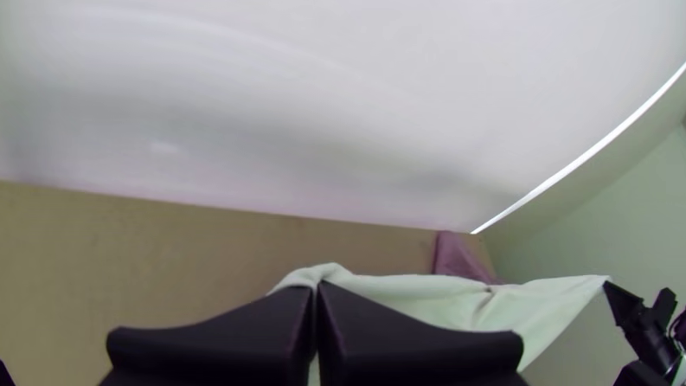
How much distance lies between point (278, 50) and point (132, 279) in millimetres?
311

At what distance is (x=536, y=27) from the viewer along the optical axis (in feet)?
1.03

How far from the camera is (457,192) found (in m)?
0.70

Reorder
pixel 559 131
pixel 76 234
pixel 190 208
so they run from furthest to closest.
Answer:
pixel 559 131
pixel 190 208
pixel 76 234

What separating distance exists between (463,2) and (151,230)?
0.47 m

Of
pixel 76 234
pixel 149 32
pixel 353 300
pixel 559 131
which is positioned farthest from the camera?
pixel 559 131

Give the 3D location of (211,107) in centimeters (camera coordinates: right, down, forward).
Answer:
(-15.4, -10.4, 32.0)

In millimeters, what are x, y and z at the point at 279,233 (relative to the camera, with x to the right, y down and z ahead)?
(-94, 60, 437)

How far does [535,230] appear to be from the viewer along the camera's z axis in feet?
5.21

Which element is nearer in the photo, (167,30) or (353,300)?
(353,300)

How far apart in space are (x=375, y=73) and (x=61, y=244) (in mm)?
443

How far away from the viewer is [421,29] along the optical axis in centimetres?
30.3

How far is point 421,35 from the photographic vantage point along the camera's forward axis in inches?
12.26

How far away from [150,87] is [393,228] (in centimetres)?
49.5

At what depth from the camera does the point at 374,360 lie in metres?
0.04

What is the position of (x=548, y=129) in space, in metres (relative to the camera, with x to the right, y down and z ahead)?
(0.472, -0.150, 0.555)

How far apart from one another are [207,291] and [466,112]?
1.535 feet

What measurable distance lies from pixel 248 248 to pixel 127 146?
0.728 feet

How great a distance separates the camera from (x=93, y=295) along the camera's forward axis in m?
0.24

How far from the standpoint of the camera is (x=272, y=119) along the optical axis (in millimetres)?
367

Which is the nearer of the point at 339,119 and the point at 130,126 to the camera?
the point at 130,126

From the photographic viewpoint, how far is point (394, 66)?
34.4 cm

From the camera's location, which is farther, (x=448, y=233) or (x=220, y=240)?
(x=448, y=233)
